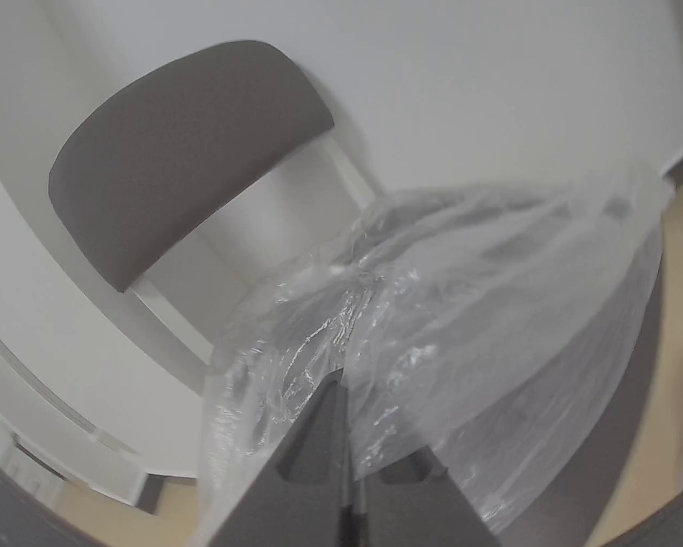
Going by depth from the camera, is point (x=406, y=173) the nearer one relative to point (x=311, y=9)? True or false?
false
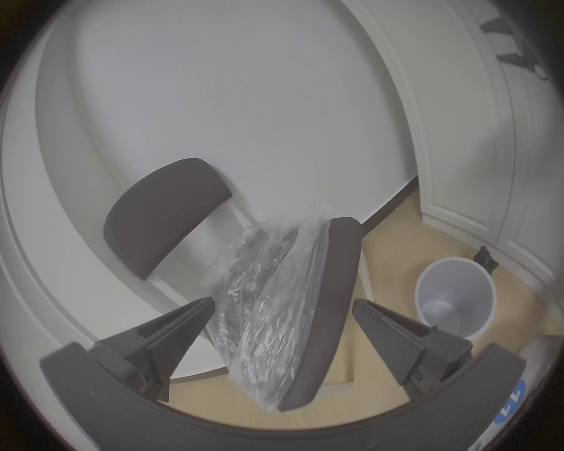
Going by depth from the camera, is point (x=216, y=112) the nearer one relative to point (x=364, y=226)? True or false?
true
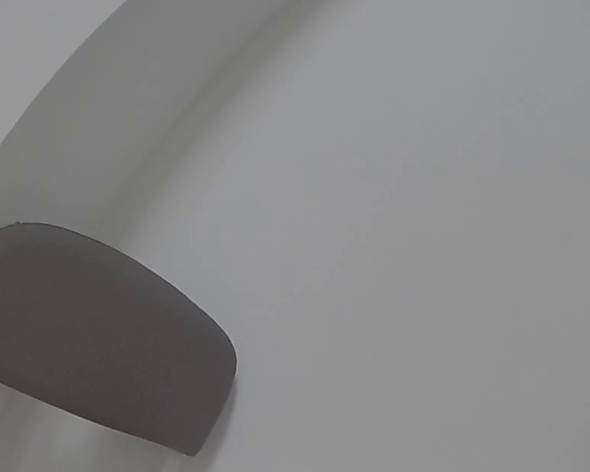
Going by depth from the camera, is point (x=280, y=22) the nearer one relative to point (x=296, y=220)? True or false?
false
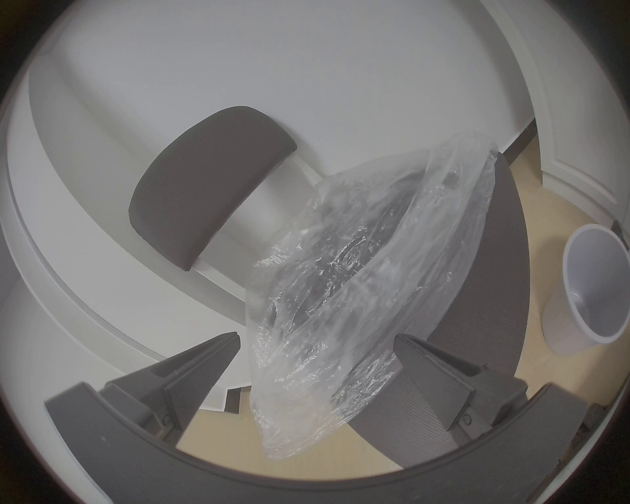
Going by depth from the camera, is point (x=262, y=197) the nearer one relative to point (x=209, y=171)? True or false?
false
